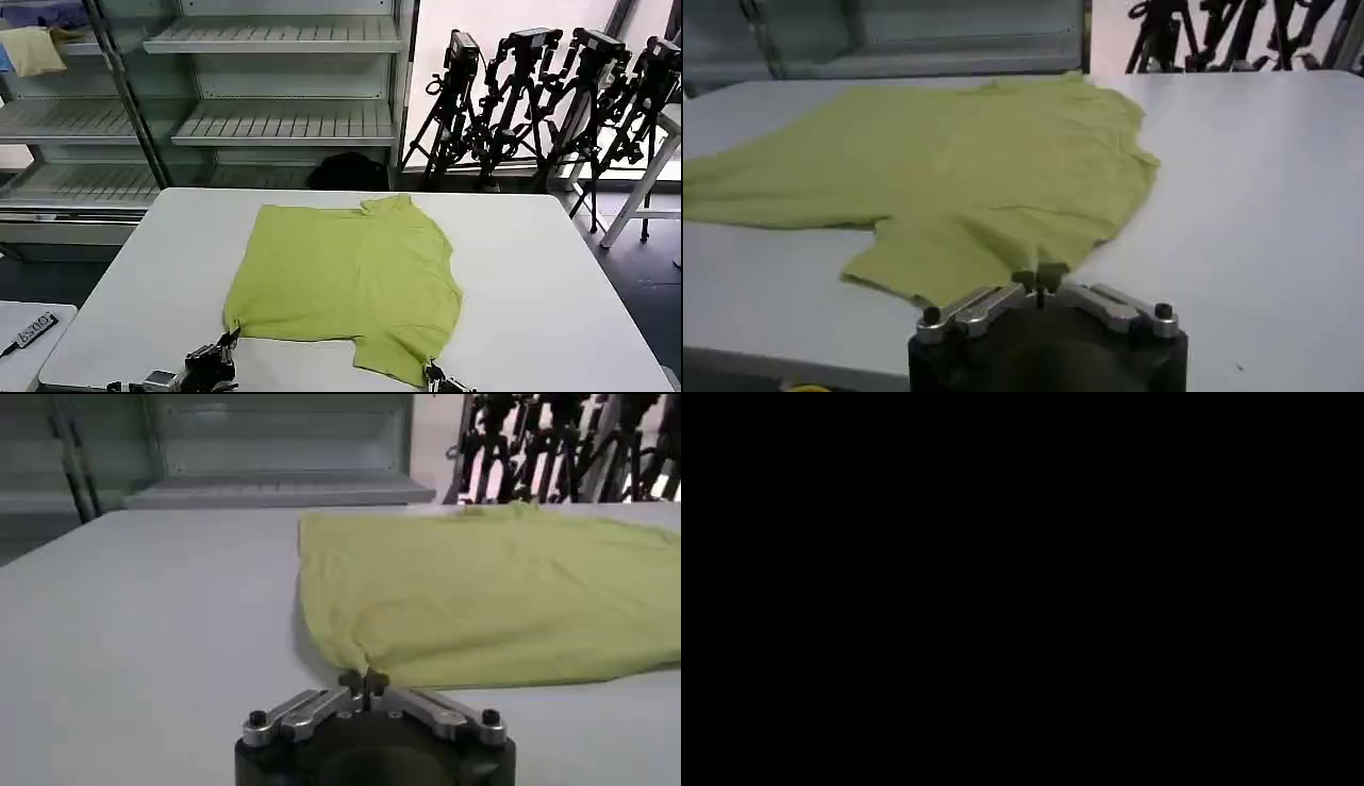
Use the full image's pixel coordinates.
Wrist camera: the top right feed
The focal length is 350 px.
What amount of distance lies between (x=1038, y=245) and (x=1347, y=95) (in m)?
0.527

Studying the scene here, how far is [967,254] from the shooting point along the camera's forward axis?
0.861 ft

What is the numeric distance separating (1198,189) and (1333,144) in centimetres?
18.9

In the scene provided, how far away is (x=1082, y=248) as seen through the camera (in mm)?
258

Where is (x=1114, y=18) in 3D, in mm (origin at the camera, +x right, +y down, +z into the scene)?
(322, -680, 1297)

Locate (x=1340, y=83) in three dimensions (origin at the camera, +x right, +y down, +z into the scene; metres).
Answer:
(0.472, -0.180, 0.527)

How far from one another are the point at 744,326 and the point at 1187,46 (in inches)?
51.44

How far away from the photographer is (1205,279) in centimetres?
22.8

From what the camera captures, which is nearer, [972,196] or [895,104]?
[972,196]

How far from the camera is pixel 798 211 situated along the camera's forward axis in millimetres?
323

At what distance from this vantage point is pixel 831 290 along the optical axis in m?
0.243

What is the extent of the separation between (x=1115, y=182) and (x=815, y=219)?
27.4 cm

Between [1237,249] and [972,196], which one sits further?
[972,196]

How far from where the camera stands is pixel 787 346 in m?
0.207

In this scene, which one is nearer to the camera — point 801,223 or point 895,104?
point 801,223

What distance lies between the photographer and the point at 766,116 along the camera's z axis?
0.573 metres

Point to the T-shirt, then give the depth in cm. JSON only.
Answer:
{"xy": [969, 171], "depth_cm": 36.9}

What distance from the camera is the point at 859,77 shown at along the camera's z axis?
1.279 m
